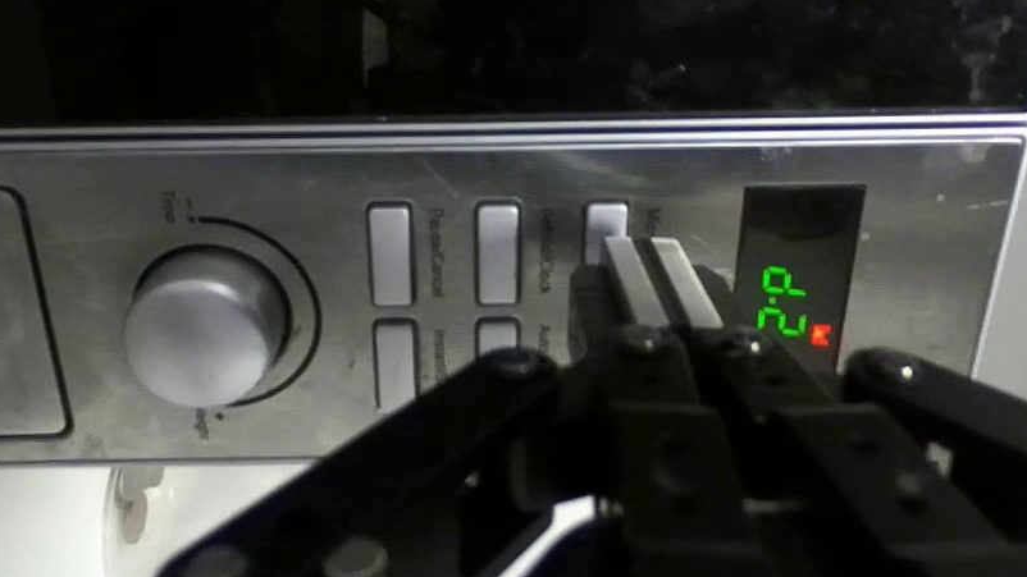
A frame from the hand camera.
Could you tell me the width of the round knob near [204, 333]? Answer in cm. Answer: roughly 3.0 cm
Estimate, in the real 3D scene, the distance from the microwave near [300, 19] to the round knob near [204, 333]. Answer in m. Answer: roughly 0.065 m
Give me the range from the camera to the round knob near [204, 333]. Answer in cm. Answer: roughly 18.8 cm
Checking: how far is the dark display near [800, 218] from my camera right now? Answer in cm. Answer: roughly 19.2 cm
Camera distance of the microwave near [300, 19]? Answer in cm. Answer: roughly 17.7 cm
